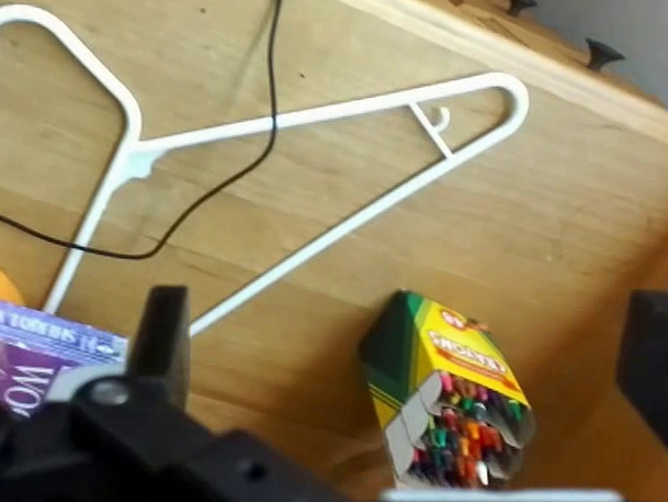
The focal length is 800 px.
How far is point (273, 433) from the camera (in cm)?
60.3
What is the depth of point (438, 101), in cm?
48.0
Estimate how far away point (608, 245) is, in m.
0.545
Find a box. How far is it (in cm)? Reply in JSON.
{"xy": [455, 416], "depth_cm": 47.9}
